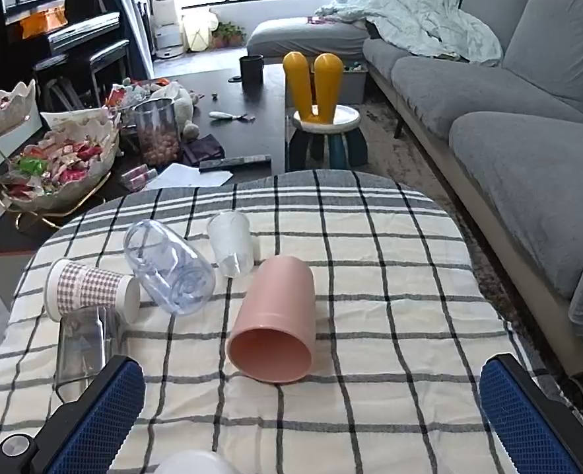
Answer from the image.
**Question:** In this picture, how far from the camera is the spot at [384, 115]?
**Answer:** 2.15 m.

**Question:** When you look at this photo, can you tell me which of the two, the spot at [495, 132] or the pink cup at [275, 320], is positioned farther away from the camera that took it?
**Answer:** The spot at [495, 132] is further away.

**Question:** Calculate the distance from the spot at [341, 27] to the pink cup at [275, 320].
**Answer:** Approximately 2.47 m.

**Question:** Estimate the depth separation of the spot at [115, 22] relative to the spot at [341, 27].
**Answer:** Something like 0.38 m.

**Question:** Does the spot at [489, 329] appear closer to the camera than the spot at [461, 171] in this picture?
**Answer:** yep

